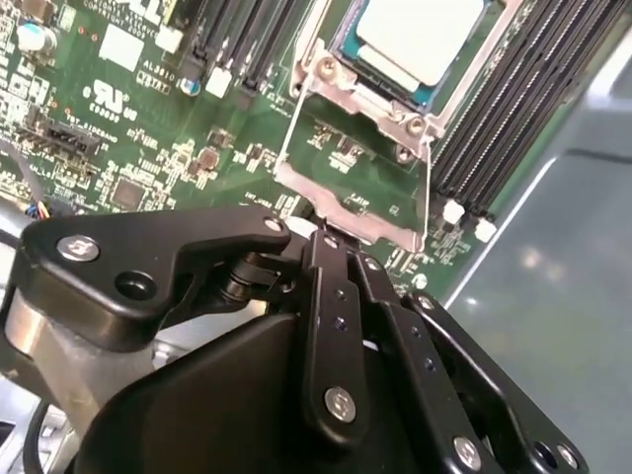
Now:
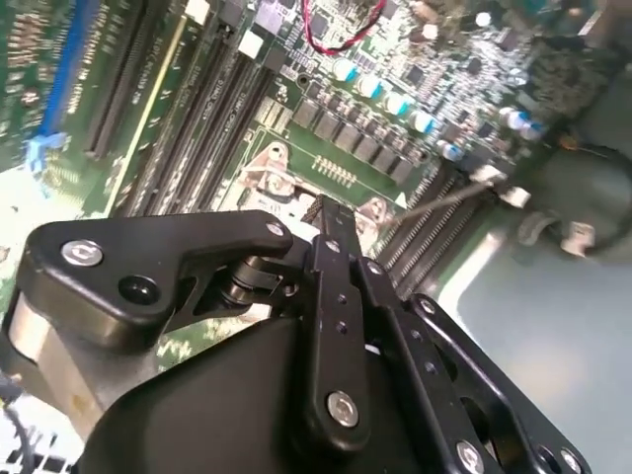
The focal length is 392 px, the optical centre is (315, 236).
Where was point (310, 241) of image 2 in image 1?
moved
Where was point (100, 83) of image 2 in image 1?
out of view
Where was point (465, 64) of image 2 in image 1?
out of view
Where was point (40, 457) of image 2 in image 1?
hidden
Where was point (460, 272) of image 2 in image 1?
[612, 58]
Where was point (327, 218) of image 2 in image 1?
moved
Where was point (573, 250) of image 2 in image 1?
out of view
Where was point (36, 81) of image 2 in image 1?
out of view
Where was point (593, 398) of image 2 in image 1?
out of view
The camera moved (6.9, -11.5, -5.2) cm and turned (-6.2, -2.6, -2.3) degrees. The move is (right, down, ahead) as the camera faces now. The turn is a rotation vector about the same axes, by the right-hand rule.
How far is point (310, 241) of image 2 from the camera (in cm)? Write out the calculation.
In image 1: it moved, so can't triangulate
Depth ≈ 12.7 cm
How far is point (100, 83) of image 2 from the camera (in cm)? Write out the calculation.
In image 1: out of view, so can't triangulate
Depth ≈ 15.6 cm
